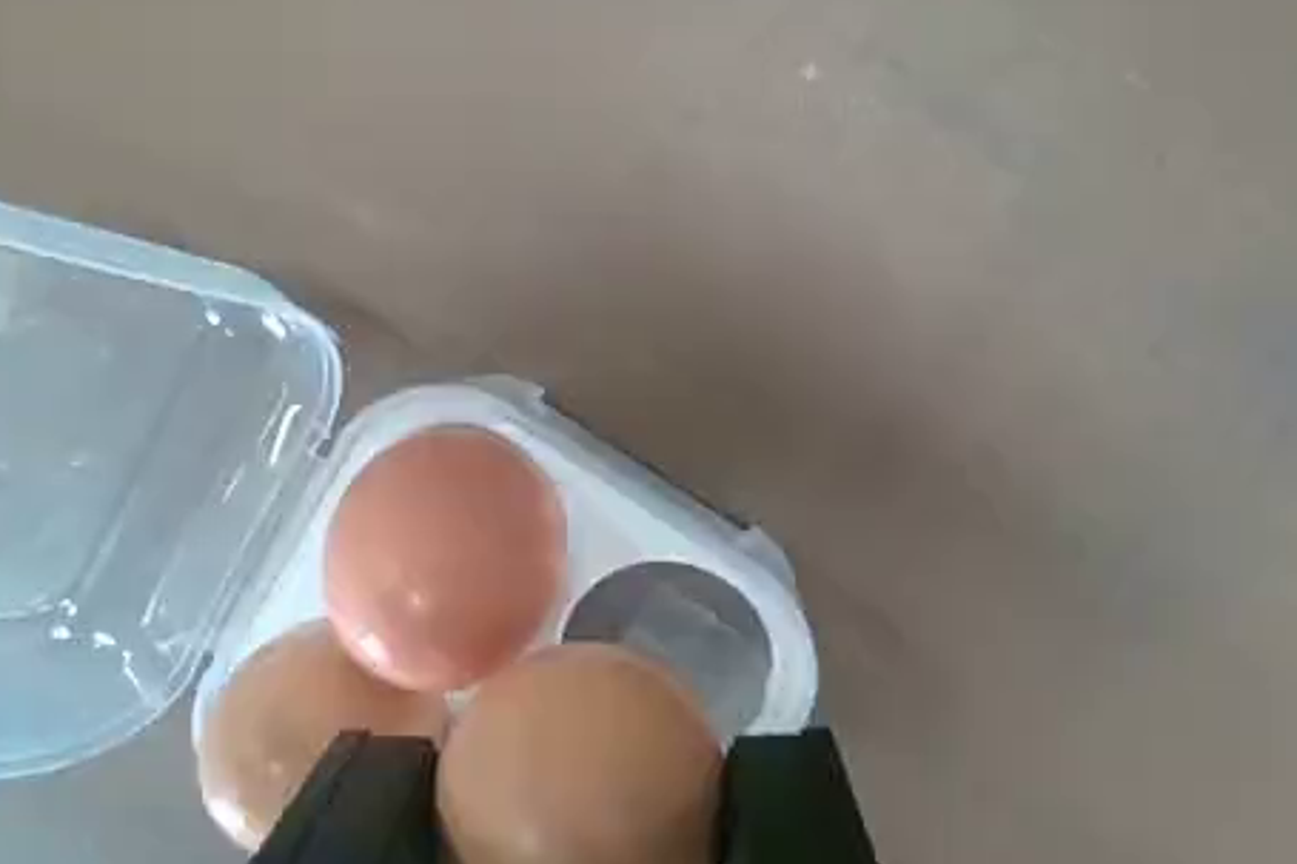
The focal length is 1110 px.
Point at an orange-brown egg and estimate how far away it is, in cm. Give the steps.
Location: (580, 765)
Edge pixels: (440, 815), (714, 815)
Span in the image = 714 - 440 = 274 px
Physical span ≈ 3.1 cm
Distance = focal length × physical span / span in the image = 1110 × 3.1 / 274 = 12.6 cm
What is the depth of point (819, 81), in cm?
21.7
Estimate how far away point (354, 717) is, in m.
0.20
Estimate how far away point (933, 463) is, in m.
0.23
